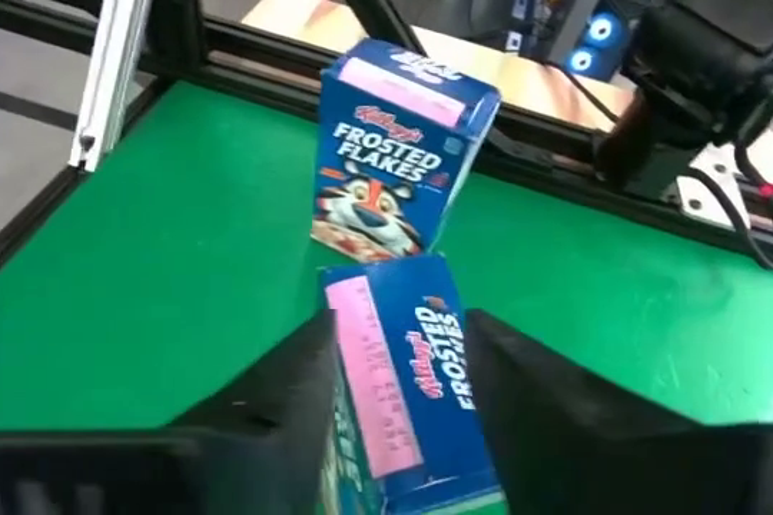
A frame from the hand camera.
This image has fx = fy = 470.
Operator: How wide should I open the fingers to get around the box at (x=405, y=112)?
Robot: 7.3 cm.
Operator: Quick one: depth of the box at (x=405, y=112)?
Robot: 19.6 cm.
